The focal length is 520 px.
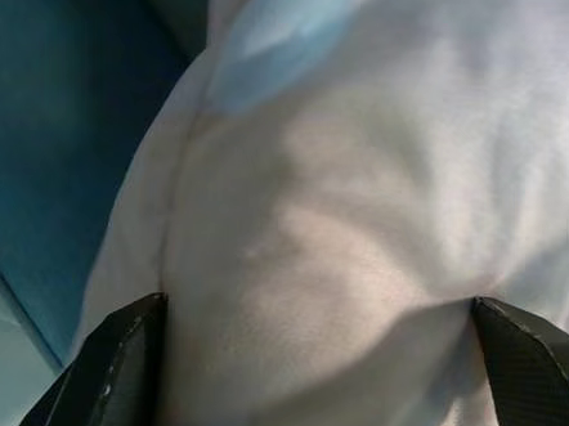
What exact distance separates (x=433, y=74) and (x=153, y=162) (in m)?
0.060

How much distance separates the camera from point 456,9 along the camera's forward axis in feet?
0.346

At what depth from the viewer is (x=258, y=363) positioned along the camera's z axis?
0.086m

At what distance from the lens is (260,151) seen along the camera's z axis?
0.315 feet

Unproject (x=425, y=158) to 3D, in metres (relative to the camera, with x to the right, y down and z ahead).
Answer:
(0.026, -0.010, 0.098)

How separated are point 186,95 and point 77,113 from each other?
0.125m

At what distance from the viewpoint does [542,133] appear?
0.352ft

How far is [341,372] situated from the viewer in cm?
8.8

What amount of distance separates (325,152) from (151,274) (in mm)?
45

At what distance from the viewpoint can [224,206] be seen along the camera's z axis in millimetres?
97

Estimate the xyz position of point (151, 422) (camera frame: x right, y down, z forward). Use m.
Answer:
(-0.024, 0.037, 0.090)

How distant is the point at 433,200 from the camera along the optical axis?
99 millimetres

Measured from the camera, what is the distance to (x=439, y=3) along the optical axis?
106 mm

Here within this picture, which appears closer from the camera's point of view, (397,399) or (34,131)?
(397,399)

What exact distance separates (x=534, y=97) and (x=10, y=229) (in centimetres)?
20.3

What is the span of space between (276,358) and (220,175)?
0.118 feet

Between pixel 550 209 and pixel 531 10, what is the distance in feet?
0.134

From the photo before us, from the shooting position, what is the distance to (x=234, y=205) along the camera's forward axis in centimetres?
9.6

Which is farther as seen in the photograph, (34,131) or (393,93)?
(34,131)

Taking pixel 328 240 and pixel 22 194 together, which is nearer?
pixel 328 240

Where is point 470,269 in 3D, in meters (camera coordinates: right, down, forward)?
(0.037, 0.011, 0.104)
